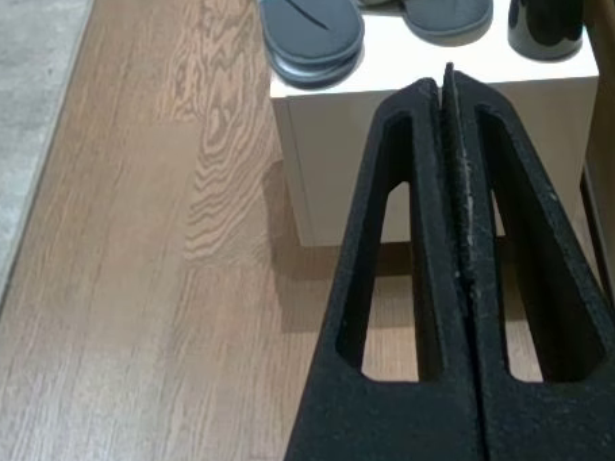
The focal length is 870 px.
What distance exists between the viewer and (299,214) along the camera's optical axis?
1.168 m

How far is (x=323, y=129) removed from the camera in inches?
40.75

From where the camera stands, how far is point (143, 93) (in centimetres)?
160.1

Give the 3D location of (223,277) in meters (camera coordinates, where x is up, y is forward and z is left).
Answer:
(-0.065, 1.343, 0.128)

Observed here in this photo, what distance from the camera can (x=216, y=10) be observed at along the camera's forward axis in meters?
1.728

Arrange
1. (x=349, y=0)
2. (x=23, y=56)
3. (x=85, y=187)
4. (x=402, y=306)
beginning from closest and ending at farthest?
1. (x=349, y=0)
2. (x=402, y=306)
3. (x=85, y=187)
4. (x=23, y=56)

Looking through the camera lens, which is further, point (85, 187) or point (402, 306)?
point (85, 187)

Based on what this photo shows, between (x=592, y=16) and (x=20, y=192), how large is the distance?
0.959m

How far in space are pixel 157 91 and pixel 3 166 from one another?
295 mm

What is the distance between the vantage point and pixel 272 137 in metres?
1.508

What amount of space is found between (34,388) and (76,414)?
79mm

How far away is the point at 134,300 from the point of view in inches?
52.58

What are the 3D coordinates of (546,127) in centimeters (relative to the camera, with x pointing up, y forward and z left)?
(12.6, 102.9, -28.6)

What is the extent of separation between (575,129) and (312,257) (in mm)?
470

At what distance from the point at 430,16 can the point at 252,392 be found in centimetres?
56.2

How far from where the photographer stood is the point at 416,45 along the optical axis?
101.5 cm

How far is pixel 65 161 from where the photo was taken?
1523mm

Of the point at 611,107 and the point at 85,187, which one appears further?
the point at 85,187

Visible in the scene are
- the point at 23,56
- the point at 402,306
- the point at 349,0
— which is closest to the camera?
the point at 349,0

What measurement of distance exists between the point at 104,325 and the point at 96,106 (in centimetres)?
46.3

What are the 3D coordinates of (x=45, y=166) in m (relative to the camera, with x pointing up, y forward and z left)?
(0.115, 1.518, 0.449)

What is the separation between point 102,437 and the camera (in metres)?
1.214
